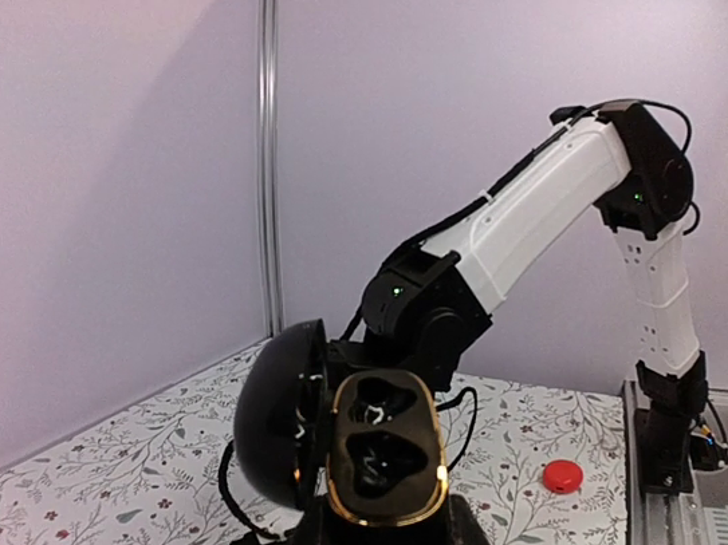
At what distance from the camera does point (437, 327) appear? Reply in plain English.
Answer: It's about 275 mm away.
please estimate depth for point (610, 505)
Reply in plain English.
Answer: 407 mm.
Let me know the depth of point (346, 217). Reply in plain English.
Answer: Around 889 mm.
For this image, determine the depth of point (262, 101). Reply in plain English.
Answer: Depth: 904 mm.
